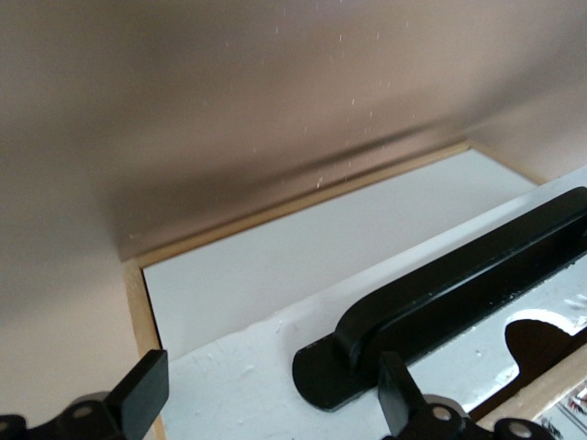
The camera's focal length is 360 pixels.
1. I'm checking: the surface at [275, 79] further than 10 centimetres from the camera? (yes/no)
Yes
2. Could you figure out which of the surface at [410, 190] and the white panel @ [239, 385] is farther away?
That would be the surface at [410, 190].
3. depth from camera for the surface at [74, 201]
Maybe 21.4 centimetres.
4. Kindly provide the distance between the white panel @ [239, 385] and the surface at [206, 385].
My estimate is 1.7 centimetres.
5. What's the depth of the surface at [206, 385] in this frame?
Its depth is about 17.8 centimetres.
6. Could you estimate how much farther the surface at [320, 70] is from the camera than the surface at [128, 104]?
Just about 4.6 centimetres.
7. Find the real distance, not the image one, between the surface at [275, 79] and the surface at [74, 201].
approx 14.7 centimetres
